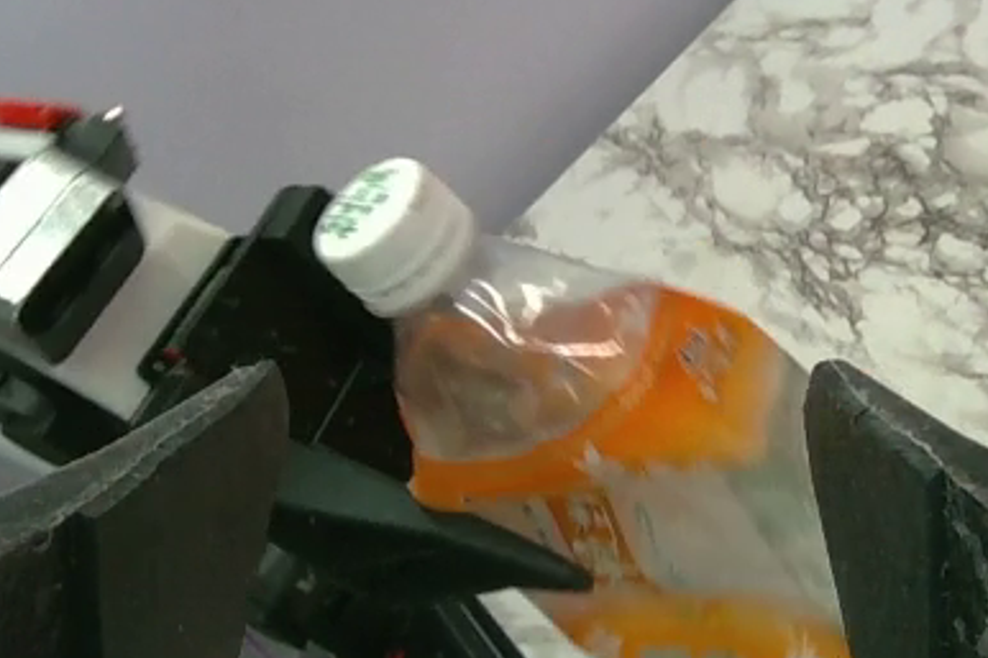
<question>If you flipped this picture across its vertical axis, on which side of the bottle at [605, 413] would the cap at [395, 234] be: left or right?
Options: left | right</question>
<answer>right</answer>
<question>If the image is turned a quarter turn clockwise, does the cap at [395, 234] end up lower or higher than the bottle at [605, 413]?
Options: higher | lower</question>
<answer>higher</answer>
